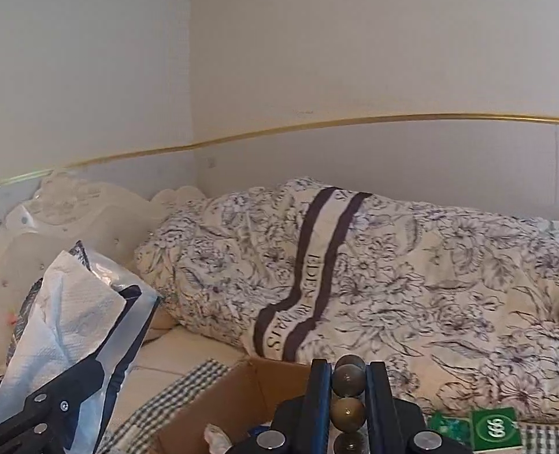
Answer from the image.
<question>Roughly how far is the spot at pixel 202,261 from the spot at pixel 529,397 in the actual scene in m?</question>
<answer>0.89</answer>
<question>Tell which is farther away: the spot at pixel 443,155 or the spot at pixel 226,115.</question>
<answer>spot at pixel 226,115</answer>
<question>So how far away from us is the spot at pixel 202,261 in this picture in m?</question>
<answer>1.04</answer>
